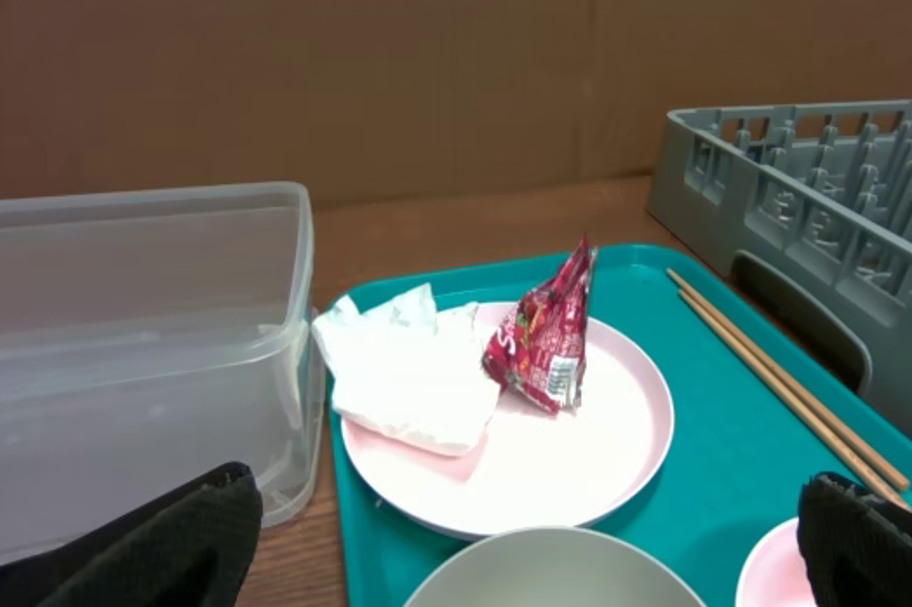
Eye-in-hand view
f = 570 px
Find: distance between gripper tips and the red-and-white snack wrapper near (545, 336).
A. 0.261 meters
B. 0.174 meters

A. 0.261 meters

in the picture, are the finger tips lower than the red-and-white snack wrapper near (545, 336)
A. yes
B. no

A. yes

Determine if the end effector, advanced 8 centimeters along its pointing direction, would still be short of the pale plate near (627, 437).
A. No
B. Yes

B. Yes

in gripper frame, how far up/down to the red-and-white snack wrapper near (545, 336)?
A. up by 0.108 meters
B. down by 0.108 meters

B. down by 0.108 meters

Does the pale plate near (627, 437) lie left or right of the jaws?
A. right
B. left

A. right

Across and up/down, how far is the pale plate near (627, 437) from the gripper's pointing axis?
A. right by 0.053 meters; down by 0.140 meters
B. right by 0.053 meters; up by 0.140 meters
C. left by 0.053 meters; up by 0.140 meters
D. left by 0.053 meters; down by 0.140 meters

A. right by 0.053 meters; down by 0.140 meters

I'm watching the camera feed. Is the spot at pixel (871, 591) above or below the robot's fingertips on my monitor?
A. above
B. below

B. below

